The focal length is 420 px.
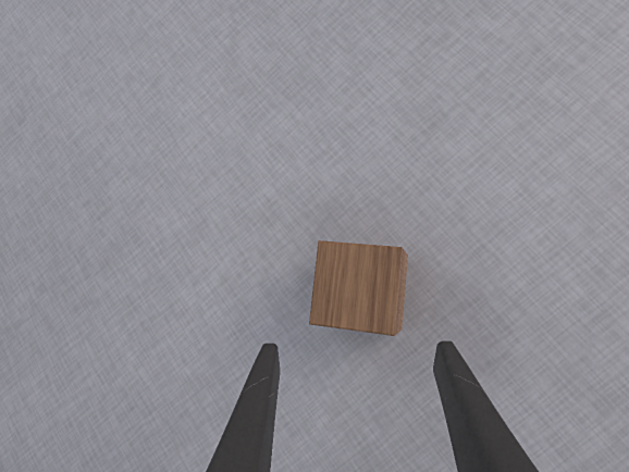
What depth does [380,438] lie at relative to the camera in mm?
232

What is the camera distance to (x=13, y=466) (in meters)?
0.30

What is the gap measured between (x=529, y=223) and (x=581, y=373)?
80mm

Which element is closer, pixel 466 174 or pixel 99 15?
pixel 466 174

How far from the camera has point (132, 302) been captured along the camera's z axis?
0.952 feet

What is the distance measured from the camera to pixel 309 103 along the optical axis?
27.3 centimetres

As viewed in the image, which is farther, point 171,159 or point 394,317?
point 171,159

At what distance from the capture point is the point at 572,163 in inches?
8.76

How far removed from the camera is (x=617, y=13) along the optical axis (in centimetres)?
22.6

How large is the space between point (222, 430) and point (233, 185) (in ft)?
0.50

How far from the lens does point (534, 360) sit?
215 millimetres

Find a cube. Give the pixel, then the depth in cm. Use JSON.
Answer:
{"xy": [359, 287], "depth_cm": 20.4}

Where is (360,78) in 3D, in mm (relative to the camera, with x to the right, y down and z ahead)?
(30, -100, 265)

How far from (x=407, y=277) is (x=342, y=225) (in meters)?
0.05

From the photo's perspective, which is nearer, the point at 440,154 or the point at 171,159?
the point at 440,154

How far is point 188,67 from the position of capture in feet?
1.00

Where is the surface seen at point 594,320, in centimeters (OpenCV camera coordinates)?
(14.2, 4.3, 21.0)

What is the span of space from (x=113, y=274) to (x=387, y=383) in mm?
200
